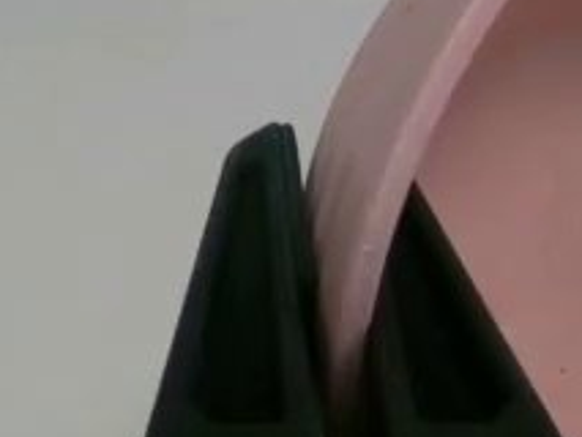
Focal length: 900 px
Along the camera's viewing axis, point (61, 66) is 48.9 cm out.
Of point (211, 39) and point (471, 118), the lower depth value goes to point (471, 118).
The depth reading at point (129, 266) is 39.4 cm.
